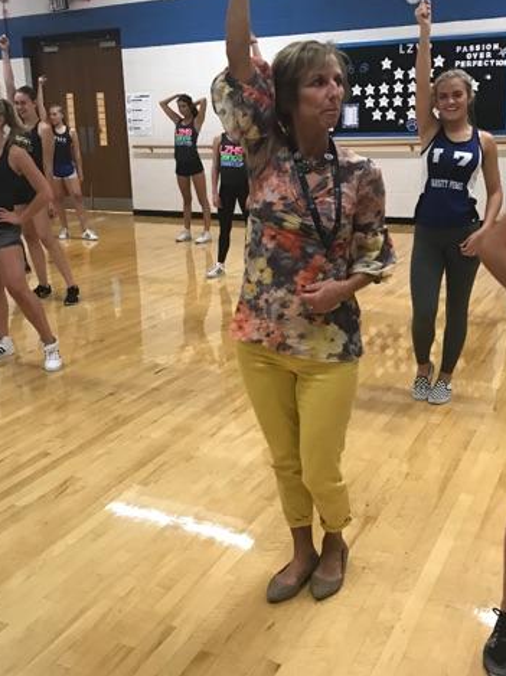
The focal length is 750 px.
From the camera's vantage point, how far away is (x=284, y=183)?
6.15 feet

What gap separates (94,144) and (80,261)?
4.35m

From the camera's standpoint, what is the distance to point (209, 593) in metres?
2.31

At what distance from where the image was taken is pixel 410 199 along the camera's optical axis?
9.15 meters

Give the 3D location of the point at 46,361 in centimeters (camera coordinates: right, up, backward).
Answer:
(-122, -14, -438)

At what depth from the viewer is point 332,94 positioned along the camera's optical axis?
1.81 m

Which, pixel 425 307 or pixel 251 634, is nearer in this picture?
pixel 251 634

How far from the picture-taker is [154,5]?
9.98 meters

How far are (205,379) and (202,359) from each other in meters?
0.36

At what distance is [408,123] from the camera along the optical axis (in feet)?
29.0

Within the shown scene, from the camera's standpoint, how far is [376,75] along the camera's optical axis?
8850 millimetres

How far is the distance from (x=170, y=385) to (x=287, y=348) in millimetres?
2225

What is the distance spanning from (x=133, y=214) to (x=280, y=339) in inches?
372

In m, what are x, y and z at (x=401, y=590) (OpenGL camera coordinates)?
(0.45, -0.77, -2.31)

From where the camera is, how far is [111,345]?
190 inches

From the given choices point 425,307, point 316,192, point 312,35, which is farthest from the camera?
point 312,35

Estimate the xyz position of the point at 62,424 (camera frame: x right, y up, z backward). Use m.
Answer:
(-0.93, -0.42, -3.61)

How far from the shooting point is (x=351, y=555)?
98.2 inches

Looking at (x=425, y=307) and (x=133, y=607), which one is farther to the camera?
(x=425, y=307)

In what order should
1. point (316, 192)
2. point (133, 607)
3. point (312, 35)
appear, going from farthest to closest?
point (312, 35) > point (133, 607) > point (316, 192)

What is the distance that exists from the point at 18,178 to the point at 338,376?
277 cm

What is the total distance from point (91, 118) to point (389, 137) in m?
4.72

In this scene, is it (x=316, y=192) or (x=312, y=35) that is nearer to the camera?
(x=316, y=192)
